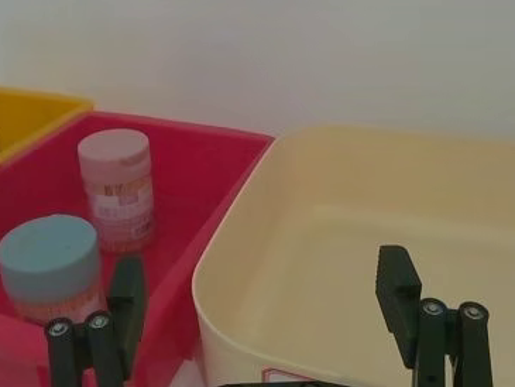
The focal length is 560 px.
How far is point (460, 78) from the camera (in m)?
0.461
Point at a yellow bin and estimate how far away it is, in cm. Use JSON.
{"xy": [19, 117], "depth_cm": 52.6}
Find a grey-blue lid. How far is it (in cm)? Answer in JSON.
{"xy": [50, 263], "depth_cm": 26.7}
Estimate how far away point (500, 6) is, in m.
0.428
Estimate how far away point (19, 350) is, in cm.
24.0
